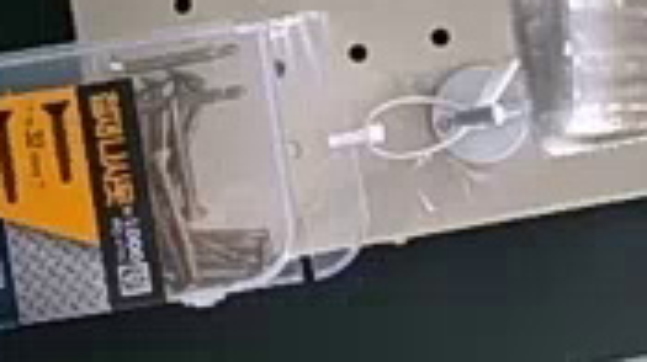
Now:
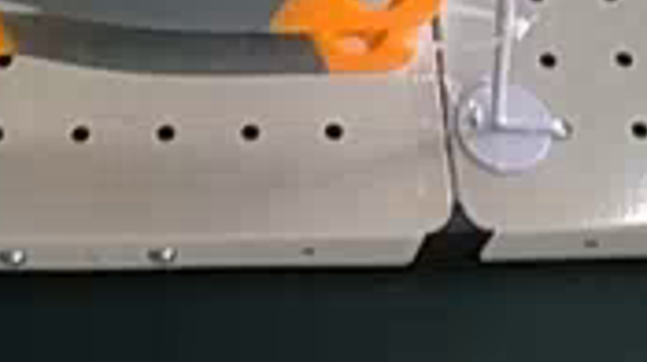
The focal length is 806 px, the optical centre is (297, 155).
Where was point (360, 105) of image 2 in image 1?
out of view
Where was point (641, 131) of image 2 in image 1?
out of view
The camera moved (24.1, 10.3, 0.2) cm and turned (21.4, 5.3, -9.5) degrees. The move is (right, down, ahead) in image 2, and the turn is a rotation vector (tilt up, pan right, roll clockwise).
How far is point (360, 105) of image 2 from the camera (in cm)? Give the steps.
Match in image 1: out of view, so can't triangulate
Depth by eye ≈ 28.6 cm
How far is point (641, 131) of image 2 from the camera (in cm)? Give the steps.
Match in image 1: out of view, so can't triangulate
Depth by eye ≈ 29.2 cm
